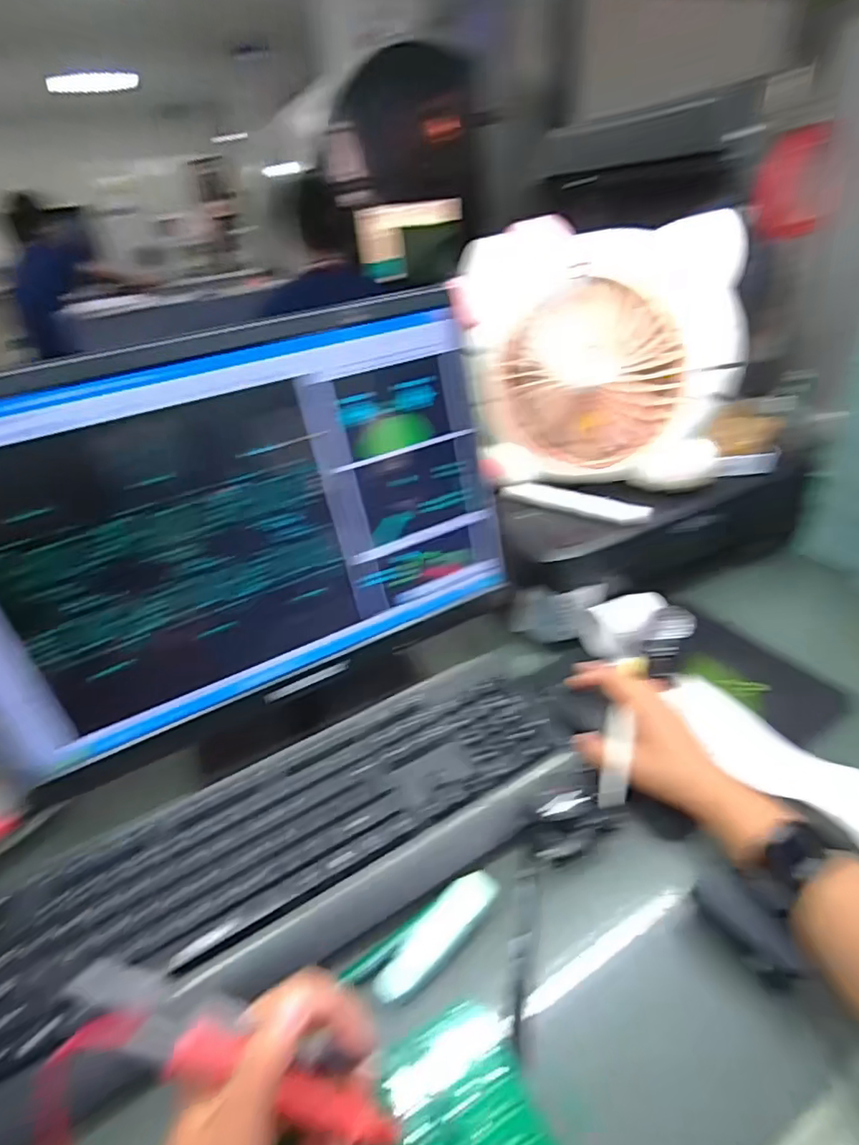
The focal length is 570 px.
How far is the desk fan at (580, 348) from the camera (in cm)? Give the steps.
Edge pixels: (465, 348), (748, 348)
Real size ≈ 28.7 cm
Apparent size = 748 - 465 = 283 px
Distance = focal length × real size / apparent size = 570 × 28.7 / 283 = 57.8 cm
